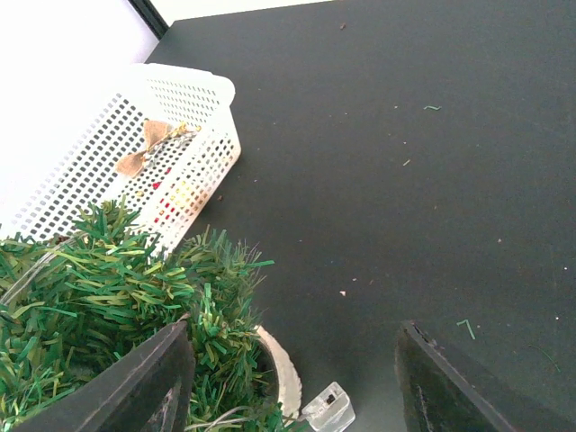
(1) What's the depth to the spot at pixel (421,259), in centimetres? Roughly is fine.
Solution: I'd say 34 centimetres.
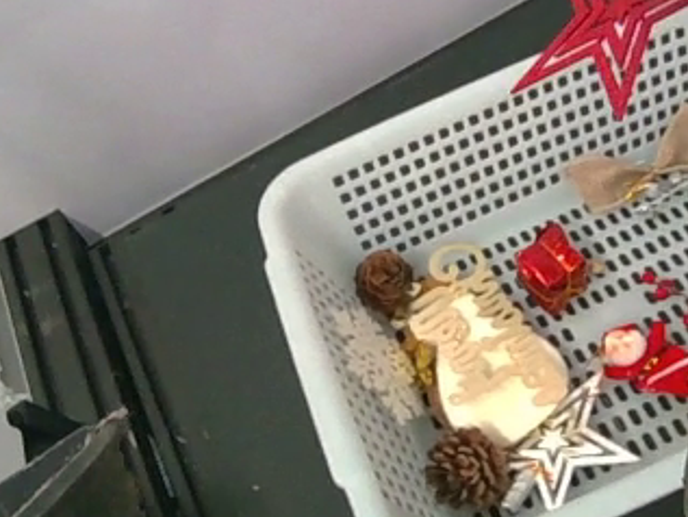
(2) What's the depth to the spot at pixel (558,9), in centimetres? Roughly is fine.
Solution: I'd say 70 centimetres.
